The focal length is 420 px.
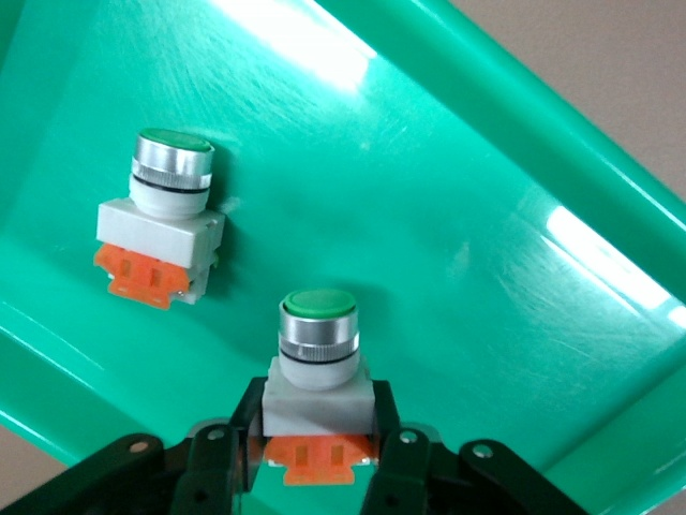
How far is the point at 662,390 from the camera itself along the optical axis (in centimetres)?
17.6

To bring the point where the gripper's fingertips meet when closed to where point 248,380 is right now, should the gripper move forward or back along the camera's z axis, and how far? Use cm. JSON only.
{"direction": "forward", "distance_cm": 3.7}

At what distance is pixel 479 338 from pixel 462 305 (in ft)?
0.06

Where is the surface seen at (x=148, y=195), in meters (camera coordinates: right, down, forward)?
(-0.070, -0.024, 0.147)

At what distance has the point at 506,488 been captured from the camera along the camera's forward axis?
95mm

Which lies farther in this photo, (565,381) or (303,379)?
(565,381)

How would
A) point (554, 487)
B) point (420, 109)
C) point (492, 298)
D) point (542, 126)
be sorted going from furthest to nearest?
1. point (492, 298)
2. point (420, 109)
3. point (542, 126)
4. point (554, 487)

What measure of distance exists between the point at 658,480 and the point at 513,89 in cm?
16.5

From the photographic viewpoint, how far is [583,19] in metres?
0.14

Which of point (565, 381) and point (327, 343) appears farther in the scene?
point (565, 381)

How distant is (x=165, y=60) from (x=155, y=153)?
0.04m

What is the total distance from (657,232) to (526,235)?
1.65 inches

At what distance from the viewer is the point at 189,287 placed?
0.16 meters

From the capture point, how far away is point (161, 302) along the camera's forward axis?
0.16 m

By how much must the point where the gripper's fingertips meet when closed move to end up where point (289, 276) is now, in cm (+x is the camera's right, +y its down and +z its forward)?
(-1.4, -5.6, 1.7)

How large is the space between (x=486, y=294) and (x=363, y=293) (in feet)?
0.17

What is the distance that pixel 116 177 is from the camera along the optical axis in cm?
17.5

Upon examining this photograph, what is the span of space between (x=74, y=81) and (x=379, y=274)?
145 millimetres

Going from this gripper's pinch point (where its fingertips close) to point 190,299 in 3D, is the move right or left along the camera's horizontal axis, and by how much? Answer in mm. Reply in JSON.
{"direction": "left", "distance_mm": 52}

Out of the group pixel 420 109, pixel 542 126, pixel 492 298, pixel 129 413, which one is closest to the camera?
pixel 542 126

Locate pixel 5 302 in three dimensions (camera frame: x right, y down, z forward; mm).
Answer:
(-168, 20, 203)

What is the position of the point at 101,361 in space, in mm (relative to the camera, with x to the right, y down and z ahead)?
(-124, 50, 209)

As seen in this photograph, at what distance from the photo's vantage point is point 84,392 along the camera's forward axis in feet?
0.70

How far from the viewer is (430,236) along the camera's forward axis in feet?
0.55

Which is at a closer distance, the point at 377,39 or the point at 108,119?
the point at 377,39

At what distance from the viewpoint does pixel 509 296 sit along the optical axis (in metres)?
0.17

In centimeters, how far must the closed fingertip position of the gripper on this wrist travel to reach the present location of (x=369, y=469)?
6.9
